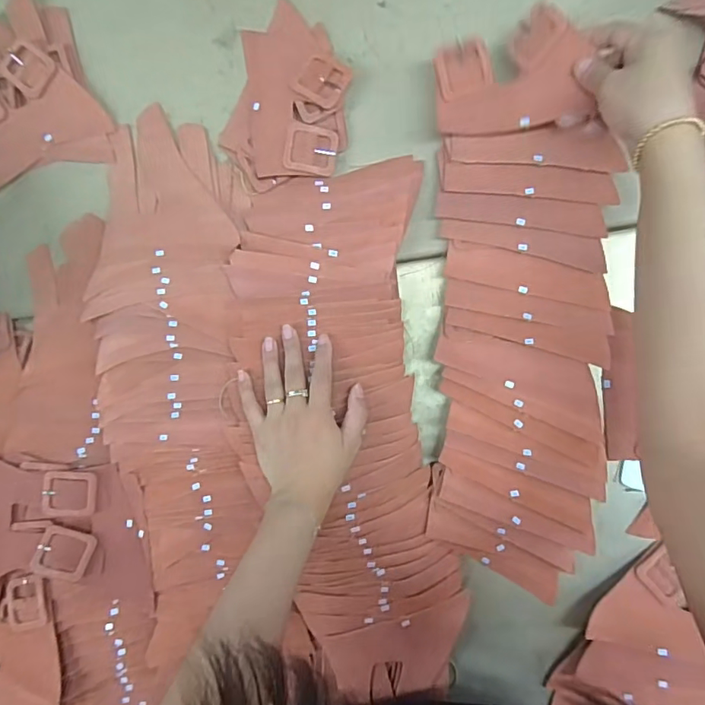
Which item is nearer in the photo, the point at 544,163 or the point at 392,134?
the point at 544,163

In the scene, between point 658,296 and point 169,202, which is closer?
point 658,296

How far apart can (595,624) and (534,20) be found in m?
0.596

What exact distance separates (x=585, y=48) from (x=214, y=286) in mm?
385

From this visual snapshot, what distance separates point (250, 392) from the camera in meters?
0.480

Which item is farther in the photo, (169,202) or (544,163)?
(169,202)

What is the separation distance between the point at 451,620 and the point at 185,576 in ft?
0.923

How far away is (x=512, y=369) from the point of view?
48.5 centimetres

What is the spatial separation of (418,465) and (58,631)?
40.9 centimetres

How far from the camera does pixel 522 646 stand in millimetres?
532

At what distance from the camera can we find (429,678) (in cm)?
52.3

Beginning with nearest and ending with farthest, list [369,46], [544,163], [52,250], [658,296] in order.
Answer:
[658,296]
[544,163]
[369,46]
[52,250]

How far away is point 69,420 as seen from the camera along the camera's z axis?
0.534 meters

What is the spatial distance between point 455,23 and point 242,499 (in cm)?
51.5

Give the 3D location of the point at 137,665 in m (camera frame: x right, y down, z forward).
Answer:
(-0.227, 0.330, 0.520)

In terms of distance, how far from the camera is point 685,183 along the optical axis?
33.7 centimetres

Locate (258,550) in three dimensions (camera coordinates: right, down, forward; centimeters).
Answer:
(-7.9, 16.7, 41.9)

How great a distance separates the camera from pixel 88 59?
1.807ft

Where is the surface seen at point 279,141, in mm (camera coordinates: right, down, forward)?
(-73, -209, 506)

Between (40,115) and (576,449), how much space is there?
0.654 m

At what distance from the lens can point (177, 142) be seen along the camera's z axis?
0.540 metres

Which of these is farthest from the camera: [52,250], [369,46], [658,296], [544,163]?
[52,250]

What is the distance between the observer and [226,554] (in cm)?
51.0
